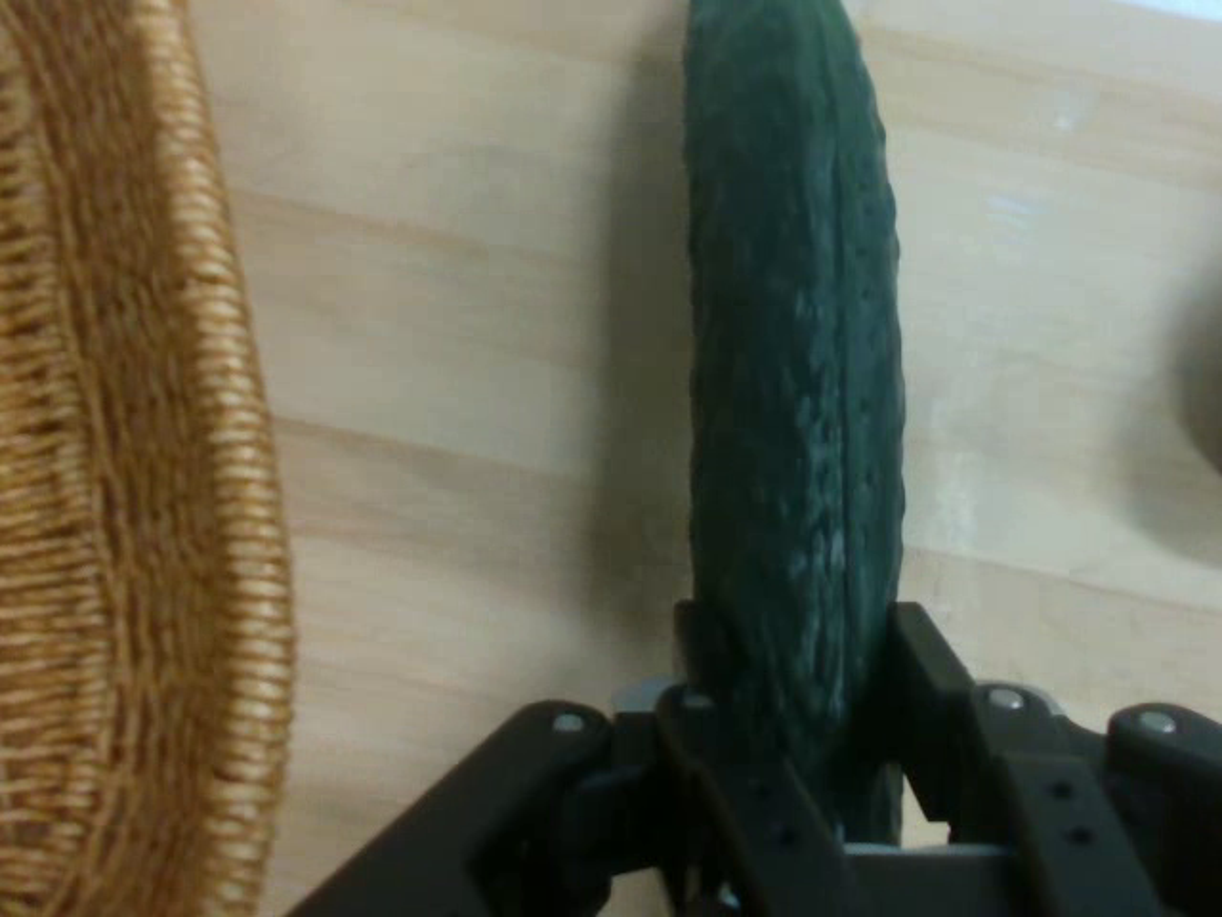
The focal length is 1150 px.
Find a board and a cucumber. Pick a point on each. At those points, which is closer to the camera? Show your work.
Board: pixel (461, 381), depth ≈ 24.1 cm
Cucumber: pixel (793, 381), depth ≈ 16.3 cm
Depths: 16.3 < 24.1
Closer: cucumber
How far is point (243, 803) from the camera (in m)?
0.16
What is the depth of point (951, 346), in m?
0.25
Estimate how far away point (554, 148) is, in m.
0.25
